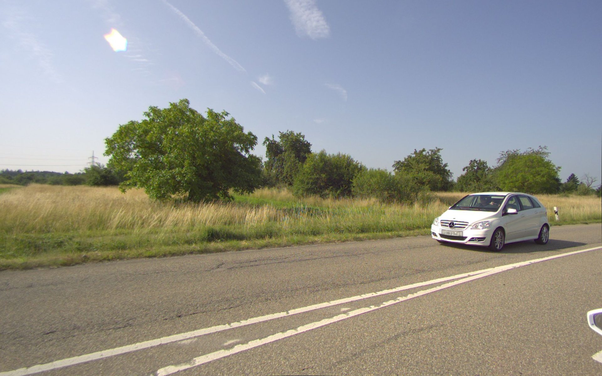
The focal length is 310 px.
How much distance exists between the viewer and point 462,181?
78.4 meters

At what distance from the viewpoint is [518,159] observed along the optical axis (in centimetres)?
5205

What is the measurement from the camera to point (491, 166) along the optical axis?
73.6m

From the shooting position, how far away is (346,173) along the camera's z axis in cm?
3554

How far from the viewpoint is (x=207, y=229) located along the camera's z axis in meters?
9.21

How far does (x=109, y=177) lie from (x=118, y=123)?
60.8 m

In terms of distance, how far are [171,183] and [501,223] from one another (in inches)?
642

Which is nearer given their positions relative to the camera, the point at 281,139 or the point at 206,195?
the point at 206,195

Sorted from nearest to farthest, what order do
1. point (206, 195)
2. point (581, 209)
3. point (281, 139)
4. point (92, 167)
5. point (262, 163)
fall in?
1. point (206, 195)
2. point (581, 209)
3. point (262, 163)
4. point (281, 139)
5. point (92, 167)

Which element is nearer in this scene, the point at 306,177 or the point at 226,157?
the point at 226,157

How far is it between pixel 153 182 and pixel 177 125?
11.8 feet

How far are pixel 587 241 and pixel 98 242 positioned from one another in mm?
14526

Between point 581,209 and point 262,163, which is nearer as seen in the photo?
point 581,209

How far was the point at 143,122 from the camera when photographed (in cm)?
2030

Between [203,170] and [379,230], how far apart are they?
13.8 metres

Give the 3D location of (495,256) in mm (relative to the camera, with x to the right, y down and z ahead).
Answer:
(4511, 1506, 7255)

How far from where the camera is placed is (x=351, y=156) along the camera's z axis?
139 feet

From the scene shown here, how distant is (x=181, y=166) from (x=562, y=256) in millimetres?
17985

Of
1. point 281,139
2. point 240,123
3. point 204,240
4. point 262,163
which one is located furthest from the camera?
point 281,139

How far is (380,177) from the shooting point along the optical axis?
102 feet

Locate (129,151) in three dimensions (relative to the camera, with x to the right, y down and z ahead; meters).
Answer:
(-12.72, -2.75, 22.58)

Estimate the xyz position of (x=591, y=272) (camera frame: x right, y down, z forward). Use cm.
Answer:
(554, 151, 594)

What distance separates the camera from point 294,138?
49.5 meters
